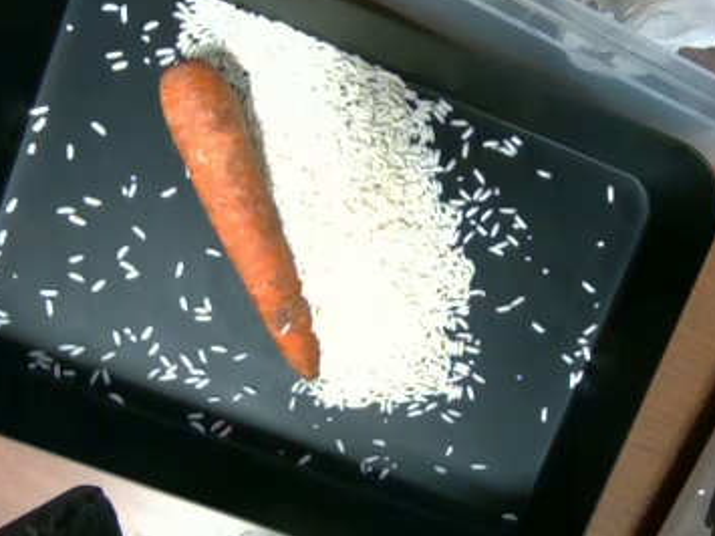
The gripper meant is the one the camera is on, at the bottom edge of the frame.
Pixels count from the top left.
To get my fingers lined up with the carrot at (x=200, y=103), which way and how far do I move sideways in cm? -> Left by 7.5 cm
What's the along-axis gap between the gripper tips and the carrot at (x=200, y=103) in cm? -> 16.9 cm
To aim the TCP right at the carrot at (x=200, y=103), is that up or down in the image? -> Up
